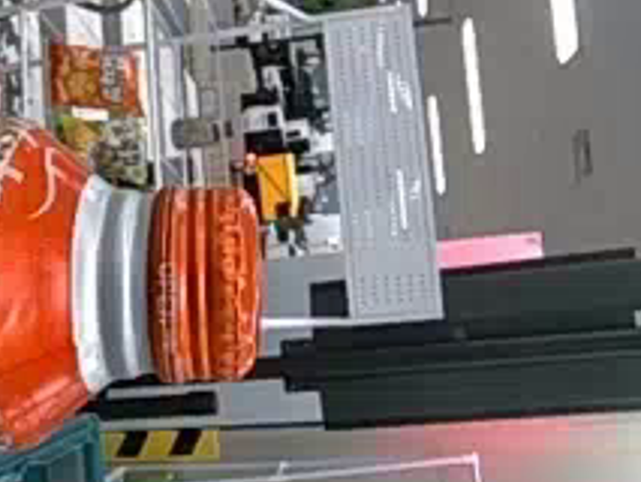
Is the point at (329, 311) less than 0.9 m away from where the picture was taken?
A: Yes
B: No

B

Depth to the point at (528, 314), please.
A: 1.44 m
B: 0.75 m
C: 2.75 m

A

How much distance lies between the point at (329, 311) and the orange bottle @ (10, 287), point to point?
A: 1.42 m
B: 0.19 m
C: 0.73 m
D: 0.37 m

A

Report the depth value at the orange bottle @ (10, 287).
A: 0.05 m
B: 0.07 m
C: 0.10 m
D: 0.15 m

C

The point at (567, 19) vs the point at (338, 167): is the first one farther from the camera?
A: Yes
B: No

A

